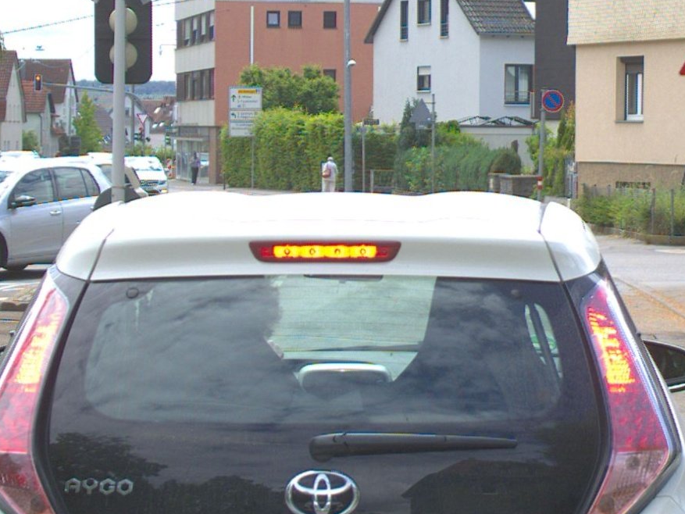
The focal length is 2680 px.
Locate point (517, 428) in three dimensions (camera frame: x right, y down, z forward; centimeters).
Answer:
(34, 33, 516)

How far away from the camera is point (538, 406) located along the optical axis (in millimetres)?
5030

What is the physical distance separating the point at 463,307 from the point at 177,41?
25.1m

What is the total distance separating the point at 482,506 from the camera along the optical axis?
4972 mm

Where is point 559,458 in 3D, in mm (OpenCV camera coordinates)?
(408, 375, 5025)

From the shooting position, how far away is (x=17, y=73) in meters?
73.3

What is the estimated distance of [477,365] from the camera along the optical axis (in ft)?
16.5

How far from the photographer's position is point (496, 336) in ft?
16.7

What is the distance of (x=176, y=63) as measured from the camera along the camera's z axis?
3011cm

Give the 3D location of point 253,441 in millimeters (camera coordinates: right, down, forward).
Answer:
(-165, 339, 4973)

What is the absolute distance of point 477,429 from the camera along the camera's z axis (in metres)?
5.20

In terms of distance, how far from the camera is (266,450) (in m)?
4.95

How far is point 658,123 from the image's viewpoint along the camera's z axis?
55.8m
